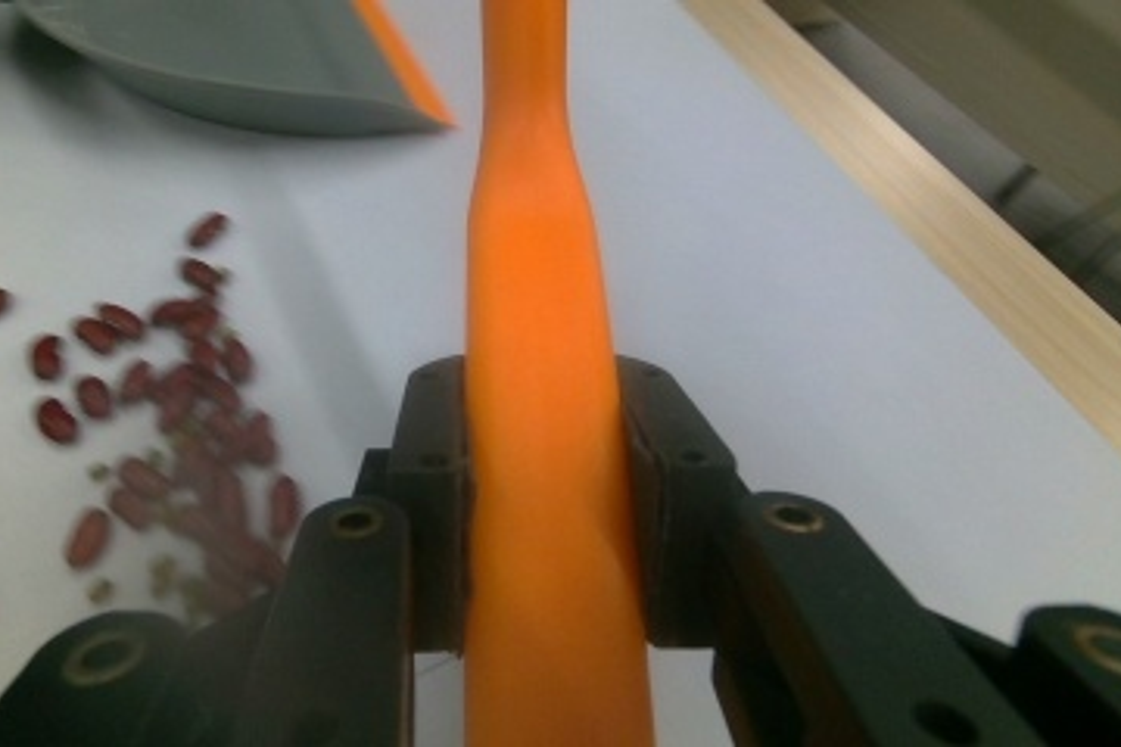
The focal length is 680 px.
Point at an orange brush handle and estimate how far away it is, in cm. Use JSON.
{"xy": [555, 633], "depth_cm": 7.5}
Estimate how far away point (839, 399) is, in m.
0.23
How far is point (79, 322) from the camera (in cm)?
20.0
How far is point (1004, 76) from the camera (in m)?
1.10
